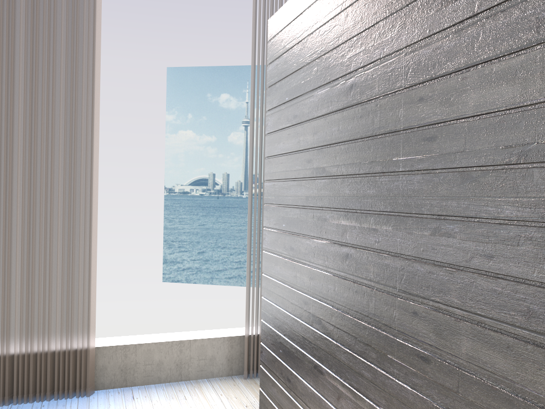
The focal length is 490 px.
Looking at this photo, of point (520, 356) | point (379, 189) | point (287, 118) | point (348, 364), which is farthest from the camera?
point (287, 118)

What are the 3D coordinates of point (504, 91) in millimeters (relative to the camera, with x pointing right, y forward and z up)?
(534, 1127, 261)

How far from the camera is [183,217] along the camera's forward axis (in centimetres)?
3336

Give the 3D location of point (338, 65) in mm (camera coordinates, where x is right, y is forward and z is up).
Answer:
(255, 1896, 537)

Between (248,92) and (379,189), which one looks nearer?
(379,189)

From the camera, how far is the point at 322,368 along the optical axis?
198 centimetres

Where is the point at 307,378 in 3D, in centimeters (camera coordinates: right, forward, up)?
(15, 211, -75)

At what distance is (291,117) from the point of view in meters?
2.34

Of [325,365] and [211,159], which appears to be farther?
[211,159]

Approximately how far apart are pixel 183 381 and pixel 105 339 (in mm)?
555

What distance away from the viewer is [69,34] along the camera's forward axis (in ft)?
9.07

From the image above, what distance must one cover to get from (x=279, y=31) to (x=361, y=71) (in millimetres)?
920

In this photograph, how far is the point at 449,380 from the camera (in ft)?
4.22

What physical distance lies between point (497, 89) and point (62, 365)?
8.68 feet

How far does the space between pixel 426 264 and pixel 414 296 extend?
0.11 m

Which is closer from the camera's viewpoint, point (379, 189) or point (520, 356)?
point (520, 356)

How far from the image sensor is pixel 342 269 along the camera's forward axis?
1.84 m

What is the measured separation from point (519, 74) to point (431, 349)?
0.74 meters

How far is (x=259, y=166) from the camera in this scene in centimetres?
316

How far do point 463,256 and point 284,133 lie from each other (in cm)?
134

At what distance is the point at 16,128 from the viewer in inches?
106

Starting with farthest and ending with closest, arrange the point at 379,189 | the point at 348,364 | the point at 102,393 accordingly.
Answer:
1. the point at 102,393
2. the point at 348,364
3. the point at 379,189

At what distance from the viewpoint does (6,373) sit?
106 inches
